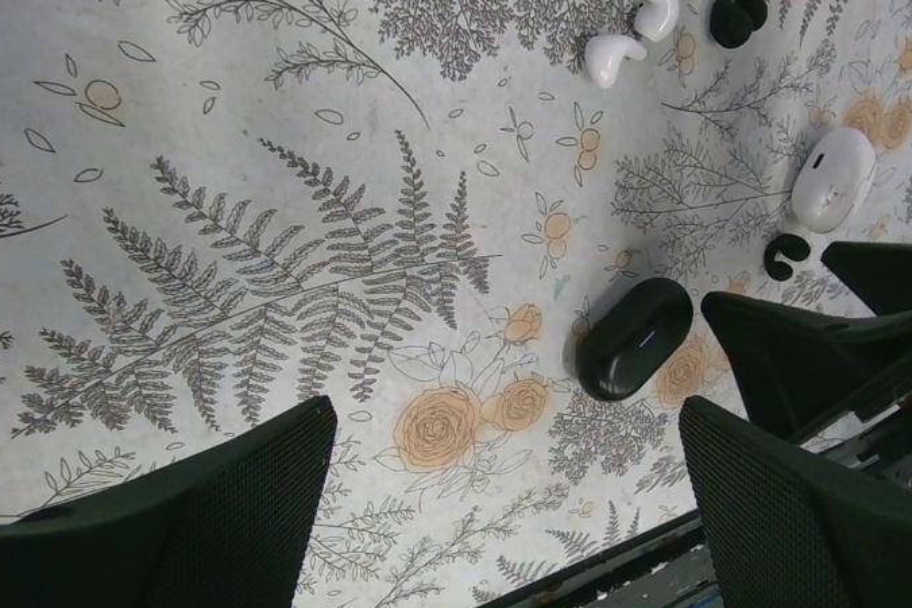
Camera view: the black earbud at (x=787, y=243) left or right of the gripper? Right
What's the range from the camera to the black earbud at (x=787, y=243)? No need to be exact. ~32 centimetres
